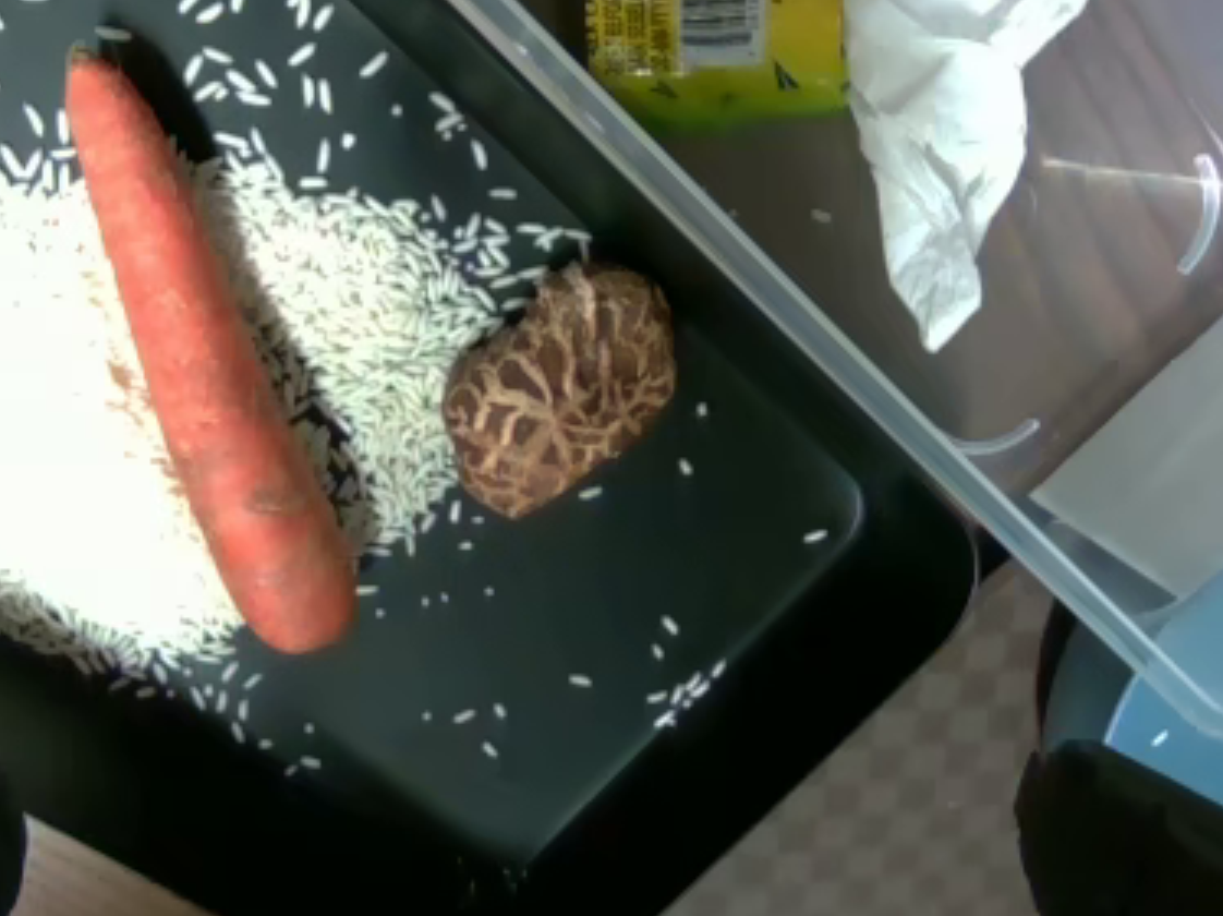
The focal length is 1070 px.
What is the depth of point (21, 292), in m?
0.233
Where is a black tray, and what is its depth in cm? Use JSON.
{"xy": [456, 871], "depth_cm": 30.8}
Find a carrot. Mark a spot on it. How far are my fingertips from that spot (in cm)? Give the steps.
Where the fingertips would meet: at (513, 802), depth ≈ 9.5 cm
Carrot: at (266, 518), depth ≈ 22.9 cm
Ahead = object depth - fingertip depth = 22.9 - 9.5 = 13.4 cm
Right of the fingertips ≈ -5.5 cm
Down from the fingertips ≈ -1.4 cm
Straight-line distance = √(ahead² + right² + down²) = √(13.4² + (-5.5)² + (-1.4)²) = 14.6 cm
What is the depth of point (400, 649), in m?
0.279
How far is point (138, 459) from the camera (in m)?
0.250
